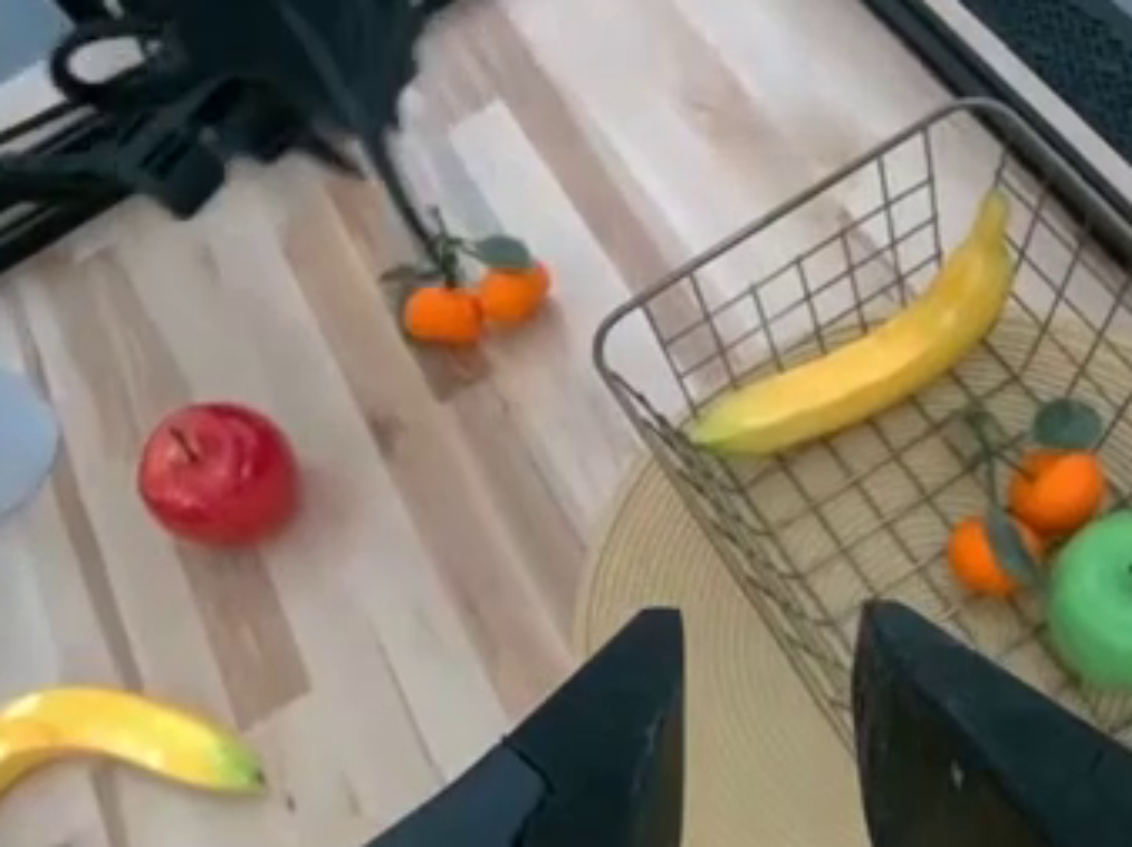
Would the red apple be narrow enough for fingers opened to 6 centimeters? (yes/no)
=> no
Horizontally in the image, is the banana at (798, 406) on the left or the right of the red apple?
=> right
